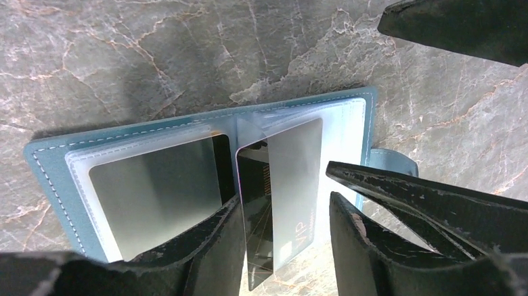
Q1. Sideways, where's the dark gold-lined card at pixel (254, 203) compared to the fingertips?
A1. left 1.6 centimeters

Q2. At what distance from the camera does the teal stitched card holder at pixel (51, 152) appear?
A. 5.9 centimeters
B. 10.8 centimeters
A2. B

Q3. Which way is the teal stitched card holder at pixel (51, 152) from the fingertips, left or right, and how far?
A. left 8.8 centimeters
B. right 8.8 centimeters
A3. A

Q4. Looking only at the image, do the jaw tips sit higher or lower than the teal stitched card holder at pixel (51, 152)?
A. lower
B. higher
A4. A

